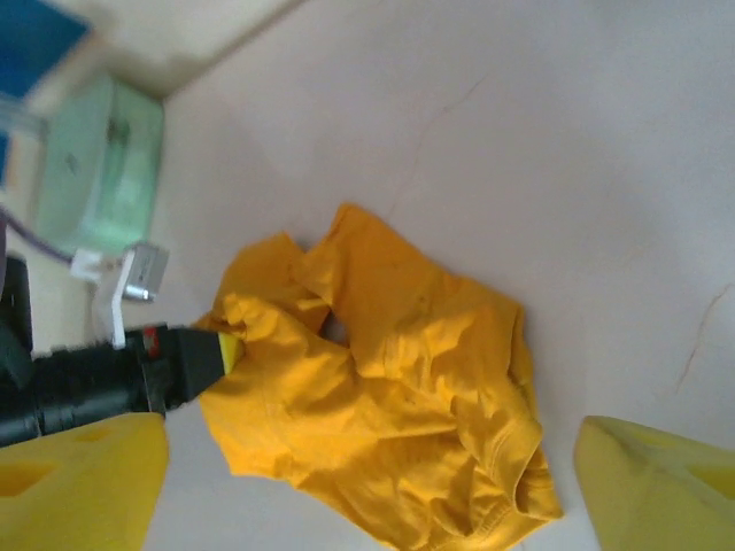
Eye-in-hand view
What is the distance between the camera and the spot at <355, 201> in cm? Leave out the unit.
45.1
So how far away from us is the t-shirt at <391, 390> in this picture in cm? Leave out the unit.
36.5
